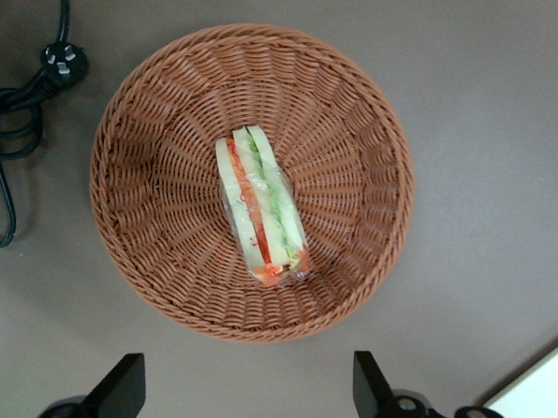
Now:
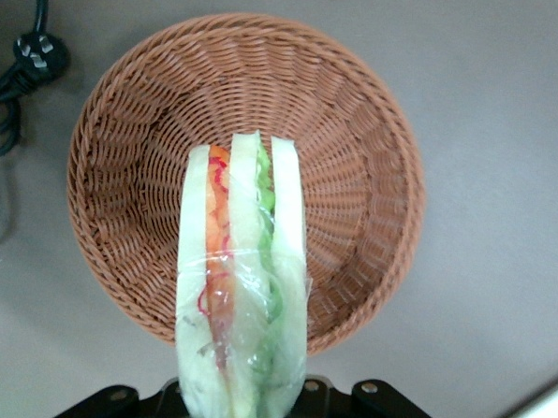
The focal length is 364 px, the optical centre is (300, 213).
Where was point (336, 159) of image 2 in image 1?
[334, 153]
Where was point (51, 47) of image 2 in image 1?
[73, 55]
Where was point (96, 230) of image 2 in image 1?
[116, 221]
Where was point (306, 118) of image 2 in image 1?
[306, 116]
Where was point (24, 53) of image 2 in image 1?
[50, 61]
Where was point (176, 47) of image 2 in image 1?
[190, 54]
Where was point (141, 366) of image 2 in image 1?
[154, 353]
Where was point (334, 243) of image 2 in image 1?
[333, 230]
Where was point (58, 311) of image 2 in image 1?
[75, 303]
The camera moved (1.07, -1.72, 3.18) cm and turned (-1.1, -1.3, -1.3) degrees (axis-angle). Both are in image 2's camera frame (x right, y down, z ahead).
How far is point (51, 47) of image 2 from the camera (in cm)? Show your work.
Same point in image 1: (73, 55)
Lens distortion: small
Without the rotation = (73, 55) rotated by (1.1, 1.3, 1.3) degrees = (86, 44)
Parallax in x = 86 − 51 = 35 px
Pixels from centre = 86 − 300 = -214 px
Depth = (focal length × move right − pixels from centre × move ahead) / parallax = (364 × 1.07 − (-214) × 3.18) / 35 = (389.48 − (-680.52)) / 35 = 1070 / 35 = 30.6 cm
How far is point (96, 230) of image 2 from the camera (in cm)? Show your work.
Same point in image 1: (116, 221)
Lens distortion: small
Without the rotation = (116, 221) rotated by (1.1, 1.3, 1.3) degrees = (126, 210)
Parallax in x = 126 − 96 = 30 px
Pixels from centre = 126 − 300 = -174 px
Depth = (focal length × move right − pixels from centre × move ahead) / parallax = (364 × 1.07 − (-174) × 3.18) / 30 = (389.48 − (-553.32)) / 30 = 942.8 / 30 = 31.4 cm
